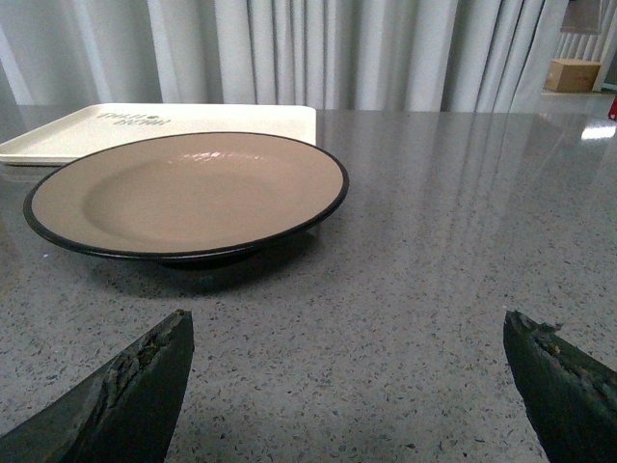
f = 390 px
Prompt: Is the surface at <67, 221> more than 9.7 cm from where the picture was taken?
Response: Yes.

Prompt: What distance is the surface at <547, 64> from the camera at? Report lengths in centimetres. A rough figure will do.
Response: Approximately 65 cm.

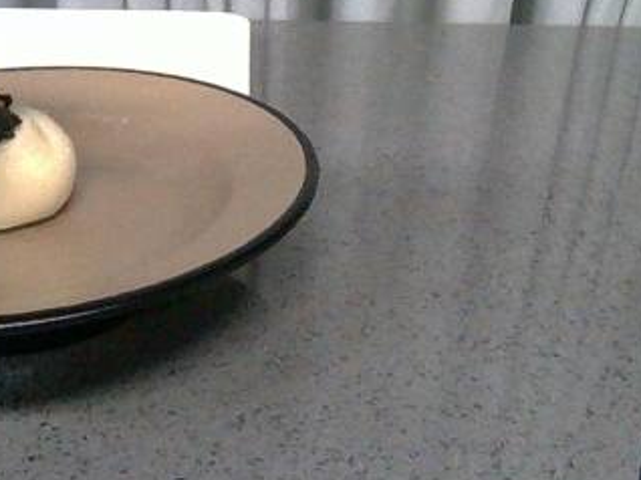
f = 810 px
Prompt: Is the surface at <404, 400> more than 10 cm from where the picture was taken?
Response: Yes.

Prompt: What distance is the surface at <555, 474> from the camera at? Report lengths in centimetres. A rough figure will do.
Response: Approximately 23 cm.

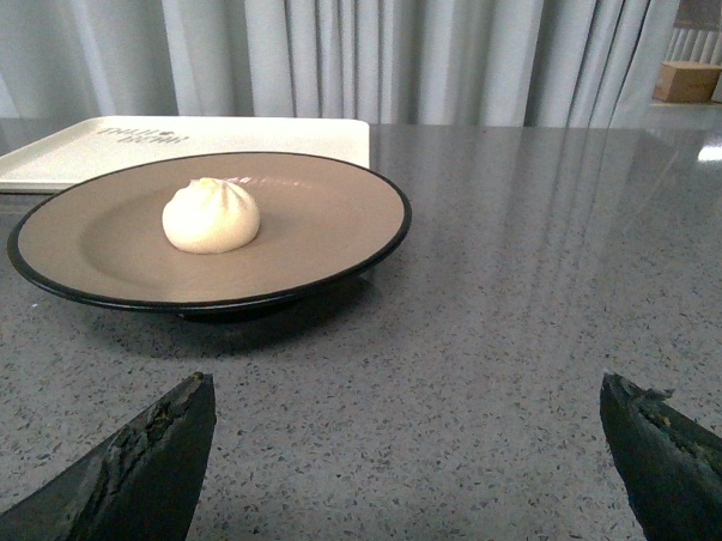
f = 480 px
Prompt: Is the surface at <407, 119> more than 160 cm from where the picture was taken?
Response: No.

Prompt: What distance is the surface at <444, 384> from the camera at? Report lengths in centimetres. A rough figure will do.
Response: Approximately 22 cm.

